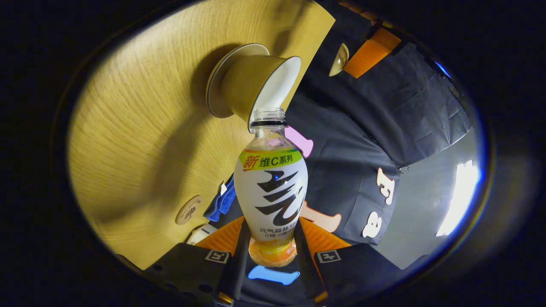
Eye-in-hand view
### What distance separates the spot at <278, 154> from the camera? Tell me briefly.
Somewhere near 87mm.

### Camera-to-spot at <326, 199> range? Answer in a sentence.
It's about 718mm away.

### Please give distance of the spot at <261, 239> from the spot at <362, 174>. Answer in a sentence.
They're about 874mm apart.

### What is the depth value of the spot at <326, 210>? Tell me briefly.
Estimated at 696mm.

